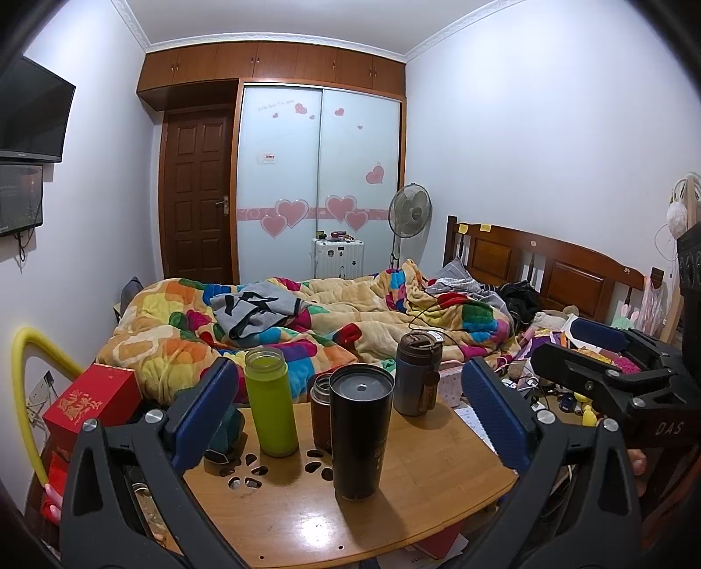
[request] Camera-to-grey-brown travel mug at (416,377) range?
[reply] approx. 44.3 cm
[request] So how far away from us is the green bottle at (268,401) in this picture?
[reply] approx. 32.8 cm
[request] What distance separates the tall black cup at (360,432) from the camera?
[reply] approx. 23.7 cm
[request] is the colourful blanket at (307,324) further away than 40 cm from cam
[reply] yes
